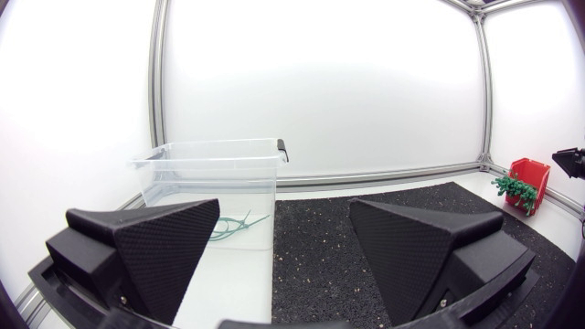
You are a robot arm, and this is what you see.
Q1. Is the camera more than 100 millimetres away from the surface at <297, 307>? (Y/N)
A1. Y

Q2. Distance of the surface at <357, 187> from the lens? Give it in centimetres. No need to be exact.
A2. 60 centimetres

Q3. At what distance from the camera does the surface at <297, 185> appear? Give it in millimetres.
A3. 607 millimetres

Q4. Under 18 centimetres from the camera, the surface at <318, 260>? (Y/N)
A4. N

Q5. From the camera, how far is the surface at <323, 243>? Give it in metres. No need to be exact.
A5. 0.33 metres

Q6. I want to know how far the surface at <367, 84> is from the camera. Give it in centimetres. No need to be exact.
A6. 59 centimetres

